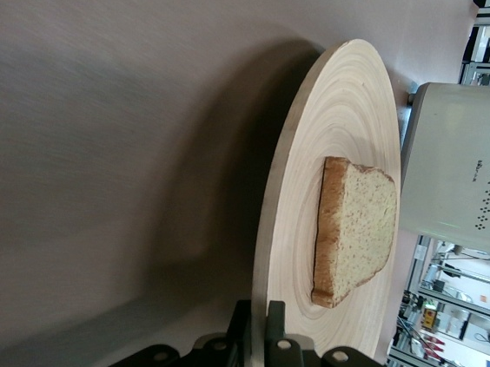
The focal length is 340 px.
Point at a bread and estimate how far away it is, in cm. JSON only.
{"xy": [358, 206], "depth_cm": 25.4}
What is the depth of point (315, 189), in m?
0.228
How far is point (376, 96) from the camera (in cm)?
27.5
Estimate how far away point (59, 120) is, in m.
0.105
